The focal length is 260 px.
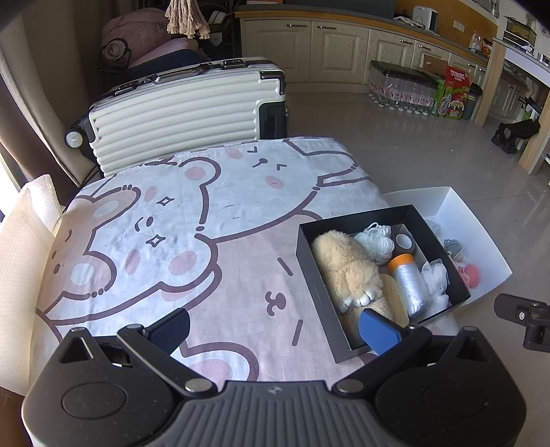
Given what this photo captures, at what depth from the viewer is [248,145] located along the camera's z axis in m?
0.57

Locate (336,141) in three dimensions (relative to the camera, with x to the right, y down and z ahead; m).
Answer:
(0.157, -0.282, 0.600)

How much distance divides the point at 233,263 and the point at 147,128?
15.35 inches

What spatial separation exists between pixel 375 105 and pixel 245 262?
133.8 cm

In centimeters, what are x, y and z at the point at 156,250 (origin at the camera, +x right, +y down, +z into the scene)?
(-19.8, -0.1, 40.2)

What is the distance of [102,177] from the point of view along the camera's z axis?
55.8cm

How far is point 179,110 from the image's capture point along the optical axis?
1.569 feet

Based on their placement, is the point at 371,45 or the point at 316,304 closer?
the point at 316,304

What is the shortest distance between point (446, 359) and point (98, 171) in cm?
79.8

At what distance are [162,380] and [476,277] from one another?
714mm

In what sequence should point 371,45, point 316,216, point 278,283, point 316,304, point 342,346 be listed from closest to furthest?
point 342,346 → point 316,304 → point 278,283 → point 316,216 → point 371,45

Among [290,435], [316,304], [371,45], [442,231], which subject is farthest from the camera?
[371,45]

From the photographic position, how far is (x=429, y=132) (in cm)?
106.0

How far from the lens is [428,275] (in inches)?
12.63

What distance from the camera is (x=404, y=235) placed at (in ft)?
1.26

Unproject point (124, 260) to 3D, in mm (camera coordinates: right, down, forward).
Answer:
(-260, 16, 391)

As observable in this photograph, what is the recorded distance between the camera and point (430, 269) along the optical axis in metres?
0.32

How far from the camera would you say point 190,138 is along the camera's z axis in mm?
544

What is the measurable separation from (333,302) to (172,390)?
246mm

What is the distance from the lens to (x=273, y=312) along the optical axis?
339mm

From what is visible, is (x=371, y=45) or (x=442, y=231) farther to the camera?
(x=371, y=45)

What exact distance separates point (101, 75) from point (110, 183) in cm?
42.7

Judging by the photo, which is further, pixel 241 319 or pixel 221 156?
pixel 221 156
